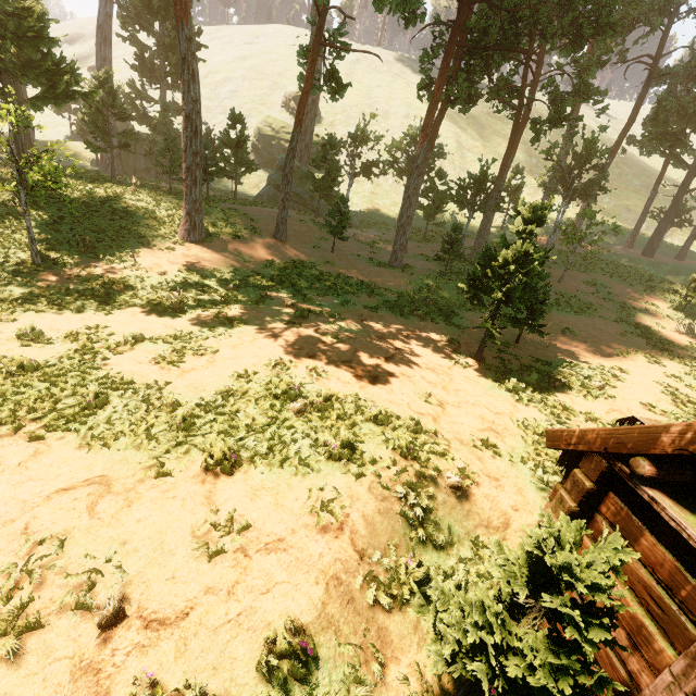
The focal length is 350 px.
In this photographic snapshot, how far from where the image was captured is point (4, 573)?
4.42 meters

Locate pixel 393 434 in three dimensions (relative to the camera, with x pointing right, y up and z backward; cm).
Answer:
(102, -196, -789)

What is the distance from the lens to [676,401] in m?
13.3

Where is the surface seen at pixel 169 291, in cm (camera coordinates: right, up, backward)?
(-721, 226, -1403)

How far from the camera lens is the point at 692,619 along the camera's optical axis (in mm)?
3279

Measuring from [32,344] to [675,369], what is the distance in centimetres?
2496

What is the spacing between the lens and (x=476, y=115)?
2463 inches

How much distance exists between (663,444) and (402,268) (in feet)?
71.6

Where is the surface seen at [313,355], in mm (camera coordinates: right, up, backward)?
(-1084, -224, -11008)

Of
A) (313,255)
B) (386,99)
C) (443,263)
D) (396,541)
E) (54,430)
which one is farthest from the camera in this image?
(386,99)

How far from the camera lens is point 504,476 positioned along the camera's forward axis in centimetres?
799

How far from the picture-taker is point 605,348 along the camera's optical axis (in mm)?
18125

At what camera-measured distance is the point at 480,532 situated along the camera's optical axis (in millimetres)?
7004

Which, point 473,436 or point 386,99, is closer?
point 473,436

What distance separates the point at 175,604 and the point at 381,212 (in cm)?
3991

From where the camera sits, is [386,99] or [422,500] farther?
[386,99]

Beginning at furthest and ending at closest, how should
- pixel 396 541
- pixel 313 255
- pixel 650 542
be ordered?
pixel 313 255
pixel 396 541
pixel 650 542

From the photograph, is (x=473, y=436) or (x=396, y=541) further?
(x=473, y=436)

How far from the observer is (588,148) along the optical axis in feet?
95.1

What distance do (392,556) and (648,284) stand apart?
33.7 m

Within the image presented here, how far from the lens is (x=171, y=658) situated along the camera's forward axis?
412 cm

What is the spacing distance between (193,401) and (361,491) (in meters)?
4.31

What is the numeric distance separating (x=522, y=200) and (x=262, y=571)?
41.6ft
